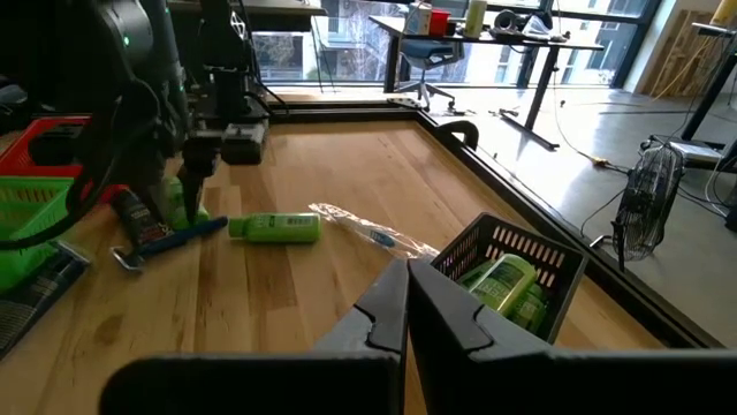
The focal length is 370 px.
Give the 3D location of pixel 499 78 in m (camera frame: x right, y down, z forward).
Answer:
(1.326, -1.378, 4.007)

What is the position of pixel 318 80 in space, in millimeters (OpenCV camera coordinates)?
(-541, -1182, 3476)

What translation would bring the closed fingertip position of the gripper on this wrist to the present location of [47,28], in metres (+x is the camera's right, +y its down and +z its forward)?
(-0.191, -0.116, 0.093)

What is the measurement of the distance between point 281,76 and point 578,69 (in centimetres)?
351.7

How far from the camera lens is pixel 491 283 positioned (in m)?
0.322

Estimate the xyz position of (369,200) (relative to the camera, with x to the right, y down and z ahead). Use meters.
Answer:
(-0.010, -0.009, 0.509)

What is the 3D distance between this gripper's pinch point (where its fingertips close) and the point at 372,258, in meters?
0.299

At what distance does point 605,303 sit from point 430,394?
0.384 meters

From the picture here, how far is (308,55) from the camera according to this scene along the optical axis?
11.153 ft

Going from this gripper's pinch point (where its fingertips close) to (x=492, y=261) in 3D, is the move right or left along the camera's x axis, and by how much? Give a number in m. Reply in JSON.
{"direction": "right", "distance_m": 0.111}

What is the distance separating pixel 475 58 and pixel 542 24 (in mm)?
1029

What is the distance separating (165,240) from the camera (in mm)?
380

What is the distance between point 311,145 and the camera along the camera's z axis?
0.632m

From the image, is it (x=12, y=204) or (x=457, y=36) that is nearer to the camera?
(x=12, y=204)

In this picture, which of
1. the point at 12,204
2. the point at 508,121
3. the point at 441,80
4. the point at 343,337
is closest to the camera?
the point at 343,337

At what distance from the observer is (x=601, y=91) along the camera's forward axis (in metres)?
4.757

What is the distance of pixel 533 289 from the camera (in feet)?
1.160

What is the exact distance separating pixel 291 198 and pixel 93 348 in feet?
0.857

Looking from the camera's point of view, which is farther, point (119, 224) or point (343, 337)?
point (119, 224)

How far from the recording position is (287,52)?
335.3 centimetres

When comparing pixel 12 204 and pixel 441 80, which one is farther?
pixel 441 80

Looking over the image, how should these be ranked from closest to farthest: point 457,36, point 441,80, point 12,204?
point 12,204 → point 457,36 → point 441,80

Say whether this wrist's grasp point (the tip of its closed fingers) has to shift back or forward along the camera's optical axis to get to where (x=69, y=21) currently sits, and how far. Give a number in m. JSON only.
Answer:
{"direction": "forward", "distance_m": 0.092}

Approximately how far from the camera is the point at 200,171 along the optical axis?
0.343 metres

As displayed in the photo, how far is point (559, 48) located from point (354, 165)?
2859 millimetres

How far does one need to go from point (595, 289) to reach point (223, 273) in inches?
15.31

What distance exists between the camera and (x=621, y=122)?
374.1 centimetres
